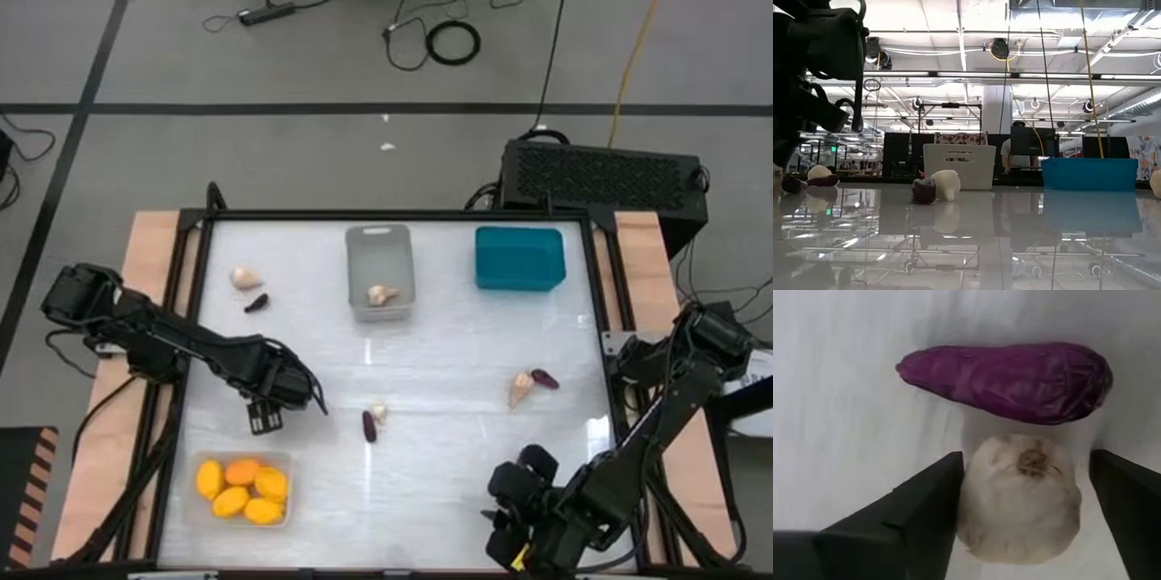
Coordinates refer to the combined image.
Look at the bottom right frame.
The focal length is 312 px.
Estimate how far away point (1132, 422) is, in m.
0.099
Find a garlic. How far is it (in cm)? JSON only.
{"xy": [1020, 494], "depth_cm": 8.1}
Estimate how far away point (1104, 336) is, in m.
0.089
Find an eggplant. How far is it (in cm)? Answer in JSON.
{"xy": [1008, 382], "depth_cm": 7.9}
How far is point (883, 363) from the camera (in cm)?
10.4
